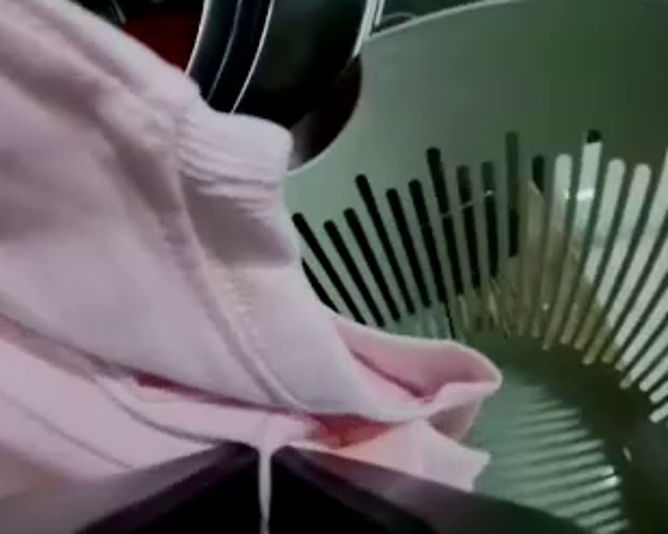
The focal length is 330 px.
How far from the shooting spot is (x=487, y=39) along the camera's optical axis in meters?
0.122

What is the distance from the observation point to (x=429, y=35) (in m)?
0.126

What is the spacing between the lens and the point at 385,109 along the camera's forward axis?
0.149 meters

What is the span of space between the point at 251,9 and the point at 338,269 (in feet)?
0.538

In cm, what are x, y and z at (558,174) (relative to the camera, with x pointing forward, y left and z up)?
(15.8, -11.9, 4.9)

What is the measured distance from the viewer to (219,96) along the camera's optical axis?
19.2cm

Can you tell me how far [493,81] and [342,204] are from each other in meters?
0.094

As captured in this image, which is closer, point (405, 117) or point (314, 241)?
point (405, 117)

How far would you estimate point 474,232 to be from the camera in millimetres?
198

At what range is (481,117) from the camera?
0.148 m

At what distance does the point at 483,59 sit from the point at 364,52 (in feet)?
0.170

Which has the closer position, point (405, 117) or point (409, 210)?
point (405, 117)

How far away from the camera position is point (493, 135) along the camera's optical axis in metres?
0.152

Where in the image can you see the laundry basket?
[656,269]

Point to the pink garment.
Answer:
(9, 249)

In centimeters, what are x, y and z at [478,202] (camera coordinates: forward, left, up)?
(18.2, -8.2, 3.7)

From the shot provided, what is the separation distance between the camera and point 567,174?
6.17 inches

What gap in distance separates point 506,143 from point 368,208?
78 mm
